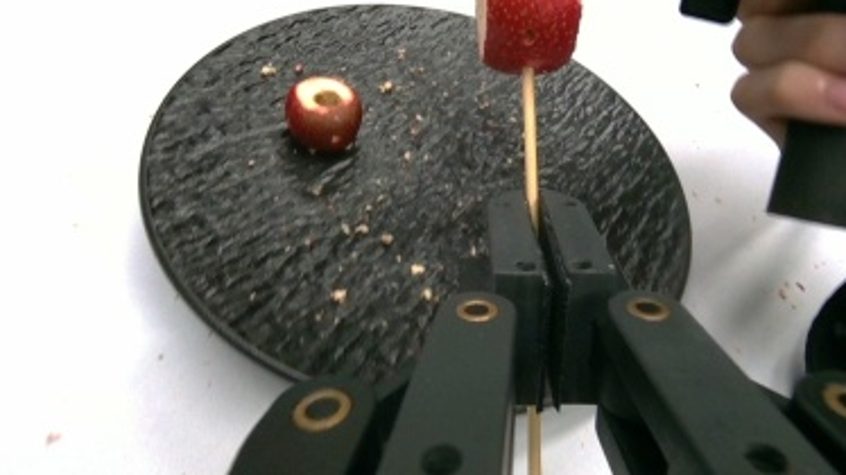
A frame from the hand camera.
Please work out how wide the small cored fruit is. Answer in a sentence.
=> The span of the small cored fruit from edge to edge is 1.1 inches.
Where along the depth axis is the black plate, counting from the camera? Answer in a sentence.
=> The image puts the black plate at a depth of 6.0 inches.
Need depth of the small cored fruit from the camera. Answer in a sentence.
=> The range from the camera to the small cored fruit is 7.3 inches.
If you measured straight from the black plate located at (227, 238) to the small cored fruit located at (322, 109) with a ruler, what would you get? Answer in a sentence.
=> The black plate and the small cored fruit are 2.3 inches apart.
